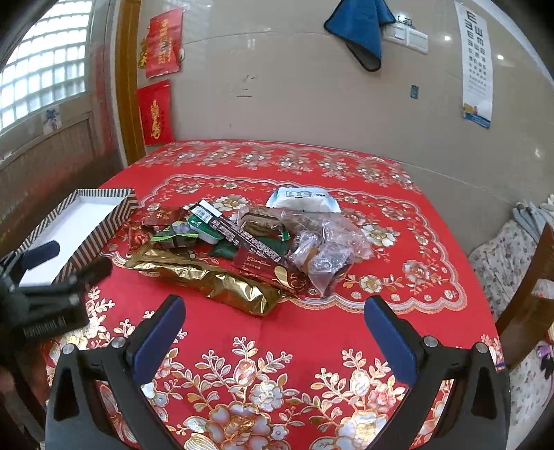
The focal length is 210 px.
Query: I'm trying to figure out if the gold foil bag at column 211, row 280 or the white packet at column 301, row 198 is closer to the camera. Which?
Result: The gold foil bag.
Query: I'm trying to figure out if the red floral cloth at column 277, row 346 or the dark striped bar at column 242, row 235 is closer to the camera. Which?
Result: The red floral cloth.
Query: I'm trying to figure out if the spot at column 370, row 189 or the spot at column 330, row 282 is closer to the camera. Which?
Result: The spot at column 330, row 282.
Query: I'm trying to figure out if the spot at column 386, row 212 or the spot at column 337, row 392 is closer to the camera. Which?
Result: The spot at column 337, row 392.
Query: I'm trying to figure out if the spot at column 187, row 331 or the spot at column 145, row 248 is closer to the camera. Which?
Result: The spot at column 187, row 331.
